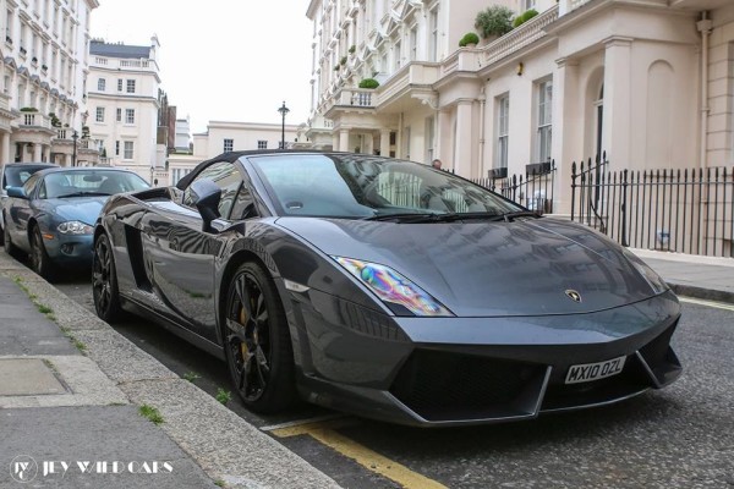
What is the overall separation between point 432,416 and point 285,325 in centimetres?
80

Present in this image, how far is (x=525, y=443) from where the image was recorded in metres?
2.84

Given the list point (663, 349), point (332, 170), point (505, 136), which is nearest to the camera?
point (663, 349)

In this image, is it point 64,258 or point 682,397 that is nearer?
point 682,397

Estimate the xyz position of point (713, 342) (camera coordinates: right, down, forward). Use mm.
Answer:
(2469, 701, 4941)

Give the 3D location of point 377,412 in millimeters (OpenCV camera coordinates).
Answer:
(40, 646, 2666)

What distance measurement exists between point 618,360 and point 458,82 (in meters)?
19.6

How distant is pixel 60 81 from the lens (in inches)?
2318

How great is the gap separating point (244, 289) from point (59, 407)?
95 centimetres

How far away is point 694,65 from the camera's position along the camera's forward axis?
46.2 feet

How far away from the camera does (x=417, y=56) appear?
26734 mm

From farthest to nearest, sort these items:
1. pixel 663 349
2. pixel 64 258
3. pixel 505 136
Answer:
pixel 505 136
pixel 64 258
pixel 663 349

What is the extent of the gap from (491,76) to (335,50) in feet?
96.2

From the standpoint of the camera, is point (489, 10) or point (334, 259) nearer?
point (334, 259)

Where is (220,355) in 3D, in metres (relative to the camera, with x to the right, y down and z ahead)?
(-0.77, 0.58, 3.66)

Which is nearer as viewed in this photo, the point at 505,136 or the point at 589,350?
the point at 589,350

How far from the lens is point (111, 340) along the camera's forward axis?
4418 millimetres

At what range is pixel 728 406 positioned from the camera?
11.1 feet

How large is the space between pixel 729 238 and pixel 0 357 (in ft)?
41.5

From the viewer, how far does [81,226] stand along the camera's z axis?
25.7 feet

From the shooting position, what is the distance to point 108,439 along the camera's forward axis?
2.65 metres

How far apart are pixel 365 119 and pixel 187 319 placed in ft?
89.3

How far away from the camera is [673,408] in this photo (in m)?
3.32
